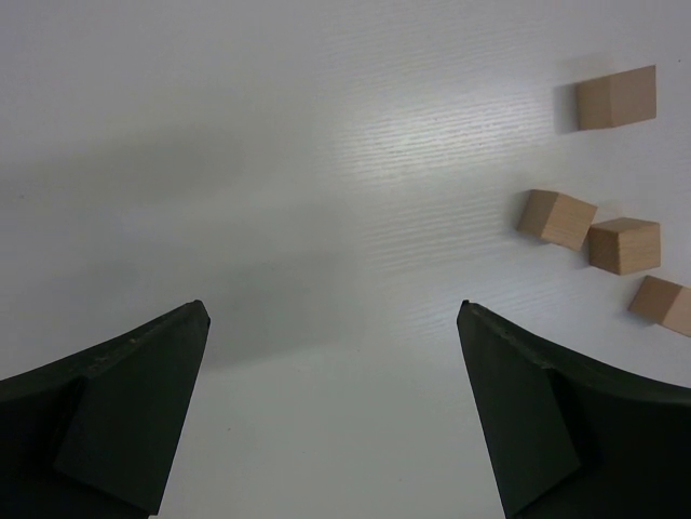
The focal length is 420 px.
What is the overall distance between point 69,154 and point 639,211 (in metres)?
0.367

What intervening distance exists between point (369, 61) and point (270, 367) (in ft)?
0.667

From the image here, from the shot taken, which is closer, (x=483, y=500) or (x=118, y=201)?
(x=118, y=201)

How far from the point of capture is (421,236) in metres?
0.277

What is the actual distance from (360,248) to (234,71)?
12.8 centimetres

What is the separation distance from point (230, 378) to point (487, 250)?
0.193 m

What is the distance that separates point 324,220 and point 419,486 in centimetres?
21.6

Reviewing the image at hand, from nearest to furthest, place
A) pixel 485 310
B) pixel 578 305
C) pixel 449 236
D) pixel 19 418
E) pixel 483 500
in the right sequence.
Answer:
pixel 19 418
pixel 485 310
pixel 449 236
pixel 578 305
pixel 483 500

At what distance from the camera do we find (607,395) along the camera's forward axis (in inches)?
2.62

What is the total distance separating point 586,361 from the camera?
0.295 ft

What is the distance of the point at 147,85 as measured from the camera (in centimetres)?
23.7

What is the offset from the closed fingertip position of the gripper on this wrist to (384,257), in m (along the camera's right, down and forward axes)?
(0.030, -0.020, 0.128)

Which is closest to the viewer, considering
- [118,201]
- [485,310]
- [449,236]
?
[485,310]

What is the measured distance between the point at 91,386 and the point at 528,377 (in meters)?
0.092

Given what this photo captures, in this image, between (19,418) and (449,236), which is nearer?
(19,418)

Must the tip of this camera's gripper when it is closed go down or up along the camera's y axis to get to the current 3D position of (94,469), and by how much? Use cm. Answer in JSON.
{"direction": "down", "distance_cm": 2.4}

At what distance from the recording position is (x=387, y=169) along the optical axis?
0.866 feet

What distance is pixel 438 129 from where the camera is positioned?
262mm

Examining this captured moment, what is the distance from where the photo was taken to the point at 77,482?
0.080 m

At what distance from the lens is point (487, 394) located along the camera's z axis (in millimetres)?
122

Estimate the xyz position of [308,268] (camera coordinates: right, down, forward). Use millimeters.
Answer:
(-27, 5, 272)

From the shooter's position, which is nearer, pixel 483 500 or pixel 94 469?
pixel 94 469

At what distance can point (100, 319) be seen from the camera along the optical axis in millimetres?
263

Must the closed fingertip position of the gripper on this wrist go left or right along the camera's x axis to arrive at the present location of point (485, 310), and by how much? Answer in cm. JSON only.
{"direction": "right", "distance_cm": 4.9}

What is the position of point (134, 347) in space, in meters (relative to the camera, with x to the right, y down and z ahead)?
(-0.053, 0.021, 0.103)

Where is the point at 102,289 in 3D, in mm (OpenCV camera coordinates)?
(-153, 18, 259)

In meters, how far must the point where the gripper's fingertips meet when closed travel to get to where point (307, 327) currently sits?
0.136
